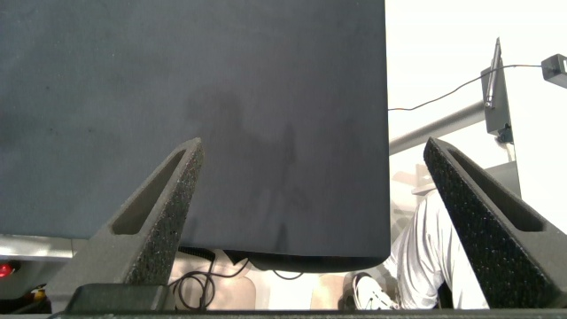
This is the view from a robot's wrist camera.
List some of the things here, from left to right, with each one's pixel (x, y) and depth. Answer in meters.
- black cable: [177, 285], 0.921 m
- white sneaker: [368, 293], 1.014 m

